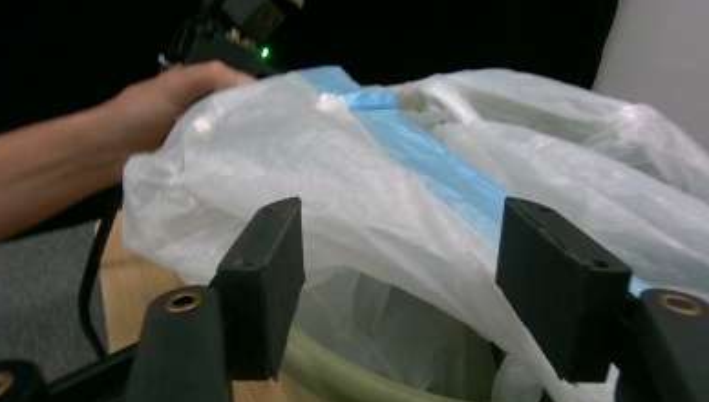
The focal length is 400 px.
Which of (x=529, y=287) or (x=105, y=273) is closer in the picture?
(x=529, y=287)

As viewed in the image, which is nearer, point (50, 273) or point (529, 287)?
point (529, 287)

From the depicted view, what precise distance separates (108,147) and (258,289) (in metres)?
0.25

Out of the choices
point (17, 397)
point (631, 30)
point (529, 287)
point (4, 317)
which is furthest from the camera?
point (631, 30)

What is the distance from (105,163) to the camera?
275 mm

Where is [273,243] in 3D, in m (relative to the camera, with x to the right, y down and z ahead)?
(-0.016, 0.009, 0.080)

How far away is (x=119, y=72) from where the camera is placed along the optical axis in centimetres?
106.8

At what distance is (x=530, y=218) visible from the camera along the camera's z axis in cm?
8.7

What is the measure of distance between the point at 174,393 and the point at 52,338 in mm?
1385

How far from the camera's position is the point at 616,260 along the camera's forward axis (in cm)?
7.0

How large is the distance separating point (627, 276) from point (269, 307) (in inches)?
2.51

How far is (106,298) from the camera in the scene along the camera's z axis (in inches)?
14.65

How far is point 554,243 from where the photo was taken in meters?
0.08

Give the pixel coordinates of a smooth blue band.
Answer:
(437, 169)

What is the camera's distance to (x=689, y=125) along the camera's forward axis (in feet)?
4.75

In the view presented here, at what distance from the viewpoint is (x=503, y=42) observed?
149.7 centimetres

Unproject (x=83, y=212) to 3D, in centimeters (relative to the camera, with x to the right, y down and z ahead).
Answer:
(-77.8, 3.4, 115.6)

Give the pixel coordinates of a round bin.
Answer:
(364, 388)
